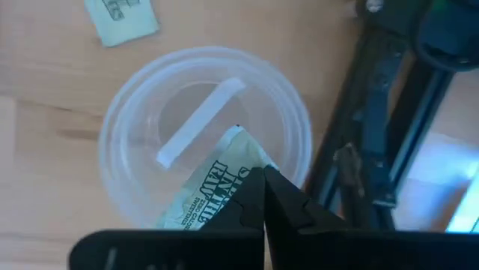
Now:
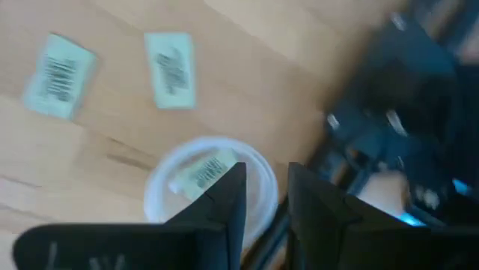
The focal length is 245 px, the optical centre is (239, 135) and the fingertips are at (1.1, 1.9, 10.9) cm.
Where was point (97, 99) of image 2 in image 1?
[13, 49]
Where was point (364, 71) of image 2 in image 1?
out of view
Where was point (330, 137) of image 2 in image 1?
[372, 29]
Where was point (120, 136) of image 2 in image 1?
[62, 100]
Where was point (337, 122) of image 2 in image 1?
[379, 4]
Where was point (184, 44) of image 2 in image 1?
out of view
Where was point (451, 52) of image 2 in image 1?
out of view
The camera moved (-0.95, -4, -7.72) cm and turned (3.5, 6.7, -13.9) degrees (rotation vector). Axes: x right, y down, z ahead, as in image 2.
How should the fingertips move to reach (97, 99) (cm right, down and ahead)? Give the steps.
In image 1: (13, 49)
Lens distortion: small
Without the rotation = (13, 49) rotated by (-3.5, -6.7, 13.9) degrees = (-9, -3)
Disparity in x = -9 - 97 = -106 px
Pixels from centre = -9 - 239 = -248 px
Depth = (focal length · move right - pixels from centre · move ahead) / disparity = (245 · (-0.95) - (-248) · (-7.72)) / (-106) = (-232.75 - 1914.56) / (-106) = -2147.31 / (-106) = 20.3 cm
Right of the camera ≈ -12.0 cm
Down from the camera ≈ -3.0 cm
From the fingertips = (right, down, depth) - fingertips = (-12.0, -3.0, 20.3) - (1.1, 1.9, 10.9) = (-13.1, -4.9, 9.4) cm
Between the fingers? no
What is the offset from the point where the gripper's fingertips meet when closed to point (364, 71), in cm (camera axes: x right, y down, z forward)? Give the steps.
In image 1: out of view, so can't triangulate
Depth by eye ≈ 24.0 cm
Right of the camera = (x - centre x) · depth / focal length = (364 - 239) · 24.0 / 245 = 12.2 cm
Down from the camera = (y - centre y) · depth / focal length = (71 - 135) · 24.0 / 245 = -6.3 cm
From the fingertips = (right, down, depth) - fingertips = (12.2, -6.3, 24.0) - (1.1, 1.9, 10.9) = (11.1, -8.2, 13.1) cm
Between the fingers? no
